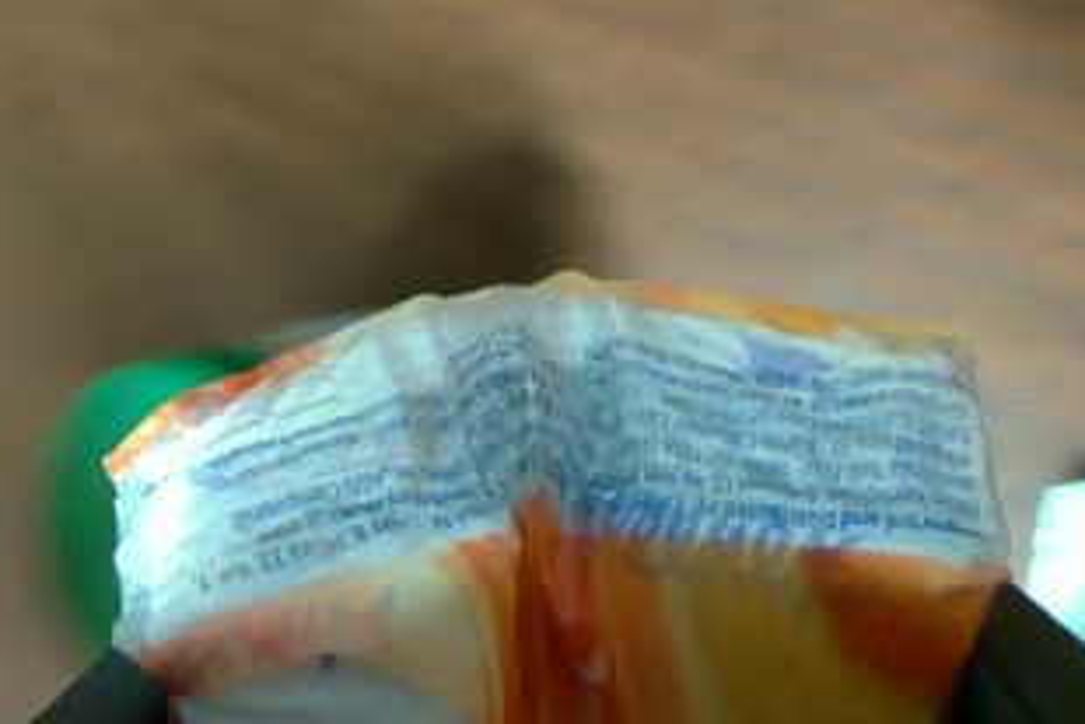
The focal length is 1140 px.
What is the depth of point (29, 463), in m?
0.327
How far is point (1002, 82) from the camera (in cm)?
21.8
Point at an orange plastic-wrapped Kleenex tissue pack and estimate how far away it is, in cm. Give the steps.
Pixel: (565, 543)
Opposite edges: (120, 556), (1002, 556)
Span in pixels = 1002 − 120 = 882 px
Actual span ≈ 5.6 cm
Depth = focal length × actual span / span in pixels = 1140 × 5.6 / 882 = 7.2 cm
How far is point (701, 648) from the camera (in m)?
0.070
